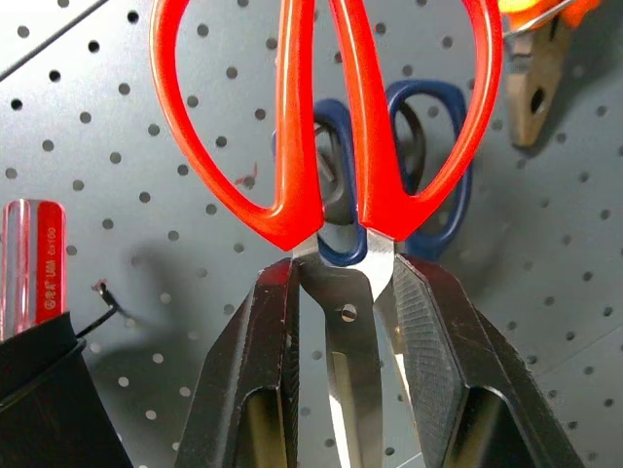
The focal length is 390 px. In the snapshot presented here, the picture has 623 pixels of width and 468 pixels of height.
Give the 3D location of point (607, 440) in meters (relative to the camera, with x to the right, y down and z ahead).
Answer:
(0.185, 0.126, 0.234)

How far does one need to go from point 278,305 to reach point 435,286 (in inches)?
1.29

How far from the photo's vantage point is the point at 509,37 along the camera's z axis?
18.1 cm

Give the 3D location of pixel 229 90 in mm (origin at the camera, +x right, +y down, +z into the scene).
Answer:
(-42, -77, 202)

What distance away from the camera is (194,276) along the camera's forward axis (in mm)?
209

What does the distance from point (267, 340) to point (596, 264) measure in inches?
8.85

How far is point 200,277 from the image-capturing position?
0.687 ft

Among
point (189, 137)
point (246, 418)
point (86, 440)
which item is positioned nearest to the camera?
point (246, 418)

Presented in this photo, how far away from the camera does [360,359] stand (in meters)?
0.107

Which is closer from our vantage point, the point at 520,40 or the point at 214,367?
the point at 214,367

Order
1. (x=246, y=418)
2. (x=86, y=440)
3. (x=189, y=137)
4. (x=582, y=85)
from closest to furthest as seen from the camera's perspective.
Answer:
(x=246, y=418) < (x=189, y=137) < (x=86, y=440) < (x=582, y=85)

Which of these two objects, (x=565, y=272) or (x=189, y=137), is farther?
(x=565, y=272)

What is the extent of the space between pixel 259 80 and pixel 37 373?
6.50 inches

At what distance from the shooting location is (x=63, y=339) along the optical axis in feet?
0.508

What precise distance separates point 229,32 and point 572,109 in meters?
0.186

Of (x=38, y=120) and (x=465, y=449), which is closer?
(x=465, y=449)

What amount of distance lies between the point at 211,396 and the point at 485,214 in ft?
0.619

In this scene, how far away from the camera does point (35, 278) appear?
6.27 inches

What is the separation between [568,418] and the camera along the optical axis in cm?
23.1

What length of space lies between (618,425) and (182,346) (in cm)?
26.8

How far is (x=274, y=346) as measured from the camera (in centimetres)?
6.8

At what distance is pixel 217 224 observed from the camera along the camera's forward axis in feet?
0.672

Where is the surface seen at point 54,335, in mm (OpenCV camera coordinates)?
(-102, 40, 152)
